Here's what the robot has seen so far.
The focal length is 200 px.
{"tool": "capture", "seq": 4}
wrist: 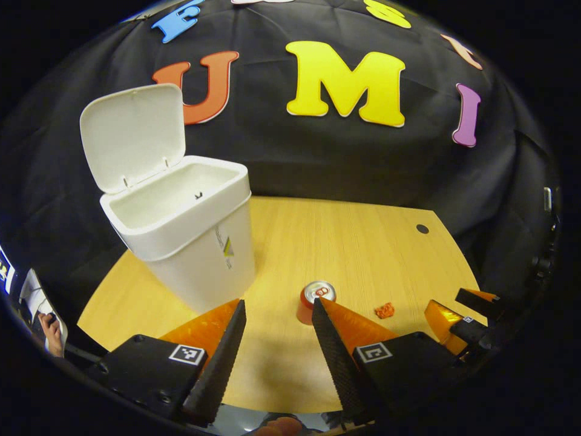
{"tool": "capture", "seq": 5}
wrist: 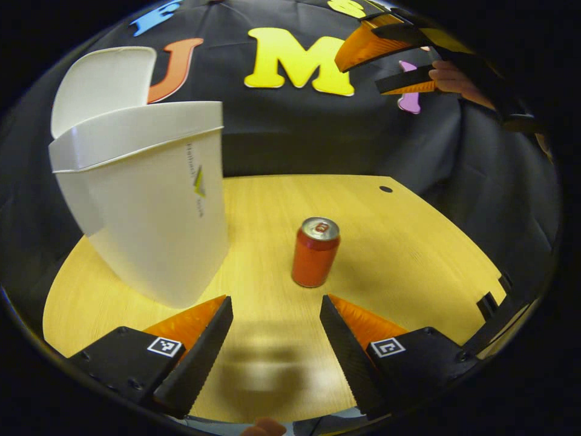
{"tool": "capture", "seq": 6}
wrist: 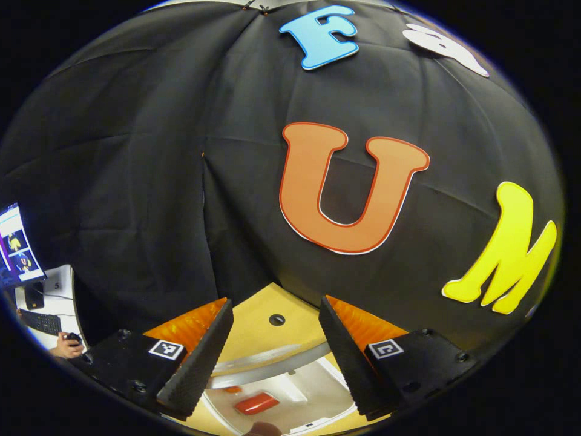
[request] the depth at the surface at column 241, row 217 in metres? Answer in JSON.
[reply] {"answer_m": 0.563}
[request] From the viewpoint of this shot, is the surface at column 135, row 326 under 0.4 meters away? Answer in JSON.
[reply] {"answer": false}
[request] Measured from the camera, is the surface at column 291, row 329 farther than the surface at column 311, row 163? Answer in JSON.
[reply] {"answer": true}
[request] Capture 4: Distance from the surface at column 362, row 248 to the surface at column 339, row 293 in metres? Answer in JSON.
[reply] {"answer_m": 0.172}
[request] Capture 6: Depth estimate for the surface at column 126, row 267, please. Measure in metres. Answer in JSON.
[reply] {"answer_m": 0.529}
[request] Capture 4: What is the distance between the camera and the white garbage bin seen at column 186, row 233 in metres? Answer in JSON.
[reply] {"answer_m": 0.192}
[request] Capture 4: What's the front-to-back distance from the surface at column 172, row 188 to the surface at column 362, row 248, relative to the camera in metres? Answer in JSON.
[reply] {"answer_m": 0.192}
